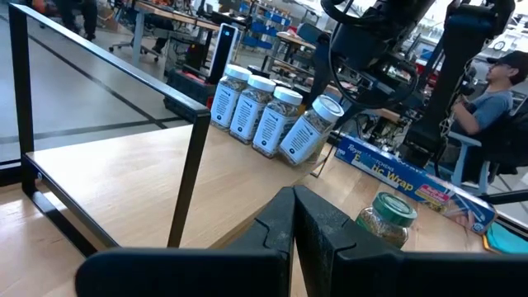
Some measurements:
physical length of the white-lidded spice jar located at (232, 83) (inches) = 4
